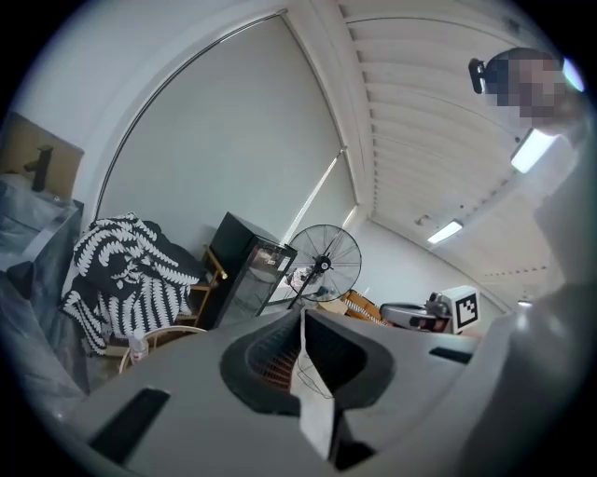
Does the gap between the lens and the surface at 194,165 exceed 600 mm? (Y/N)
Y
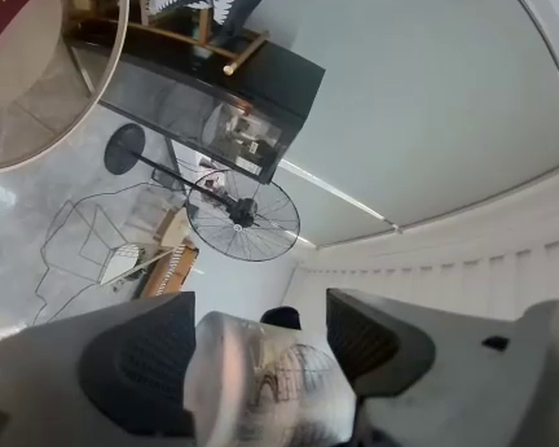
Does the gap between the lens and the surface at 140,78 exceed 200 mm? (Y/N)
Y
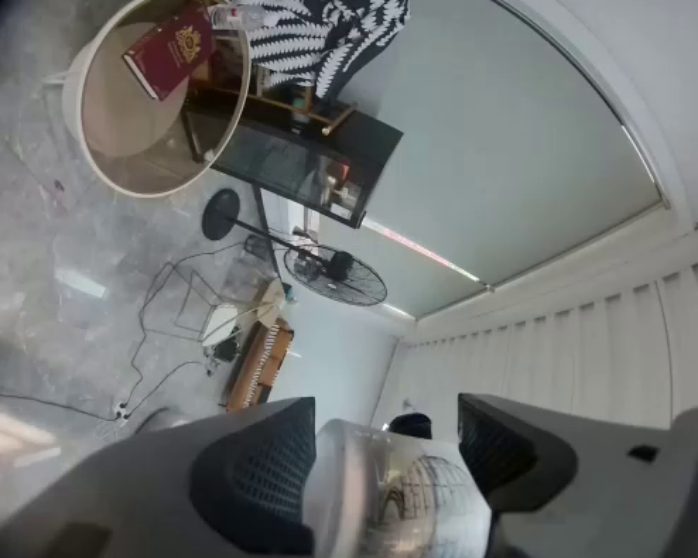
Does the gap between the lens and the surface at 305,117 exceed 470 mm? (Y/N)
Y
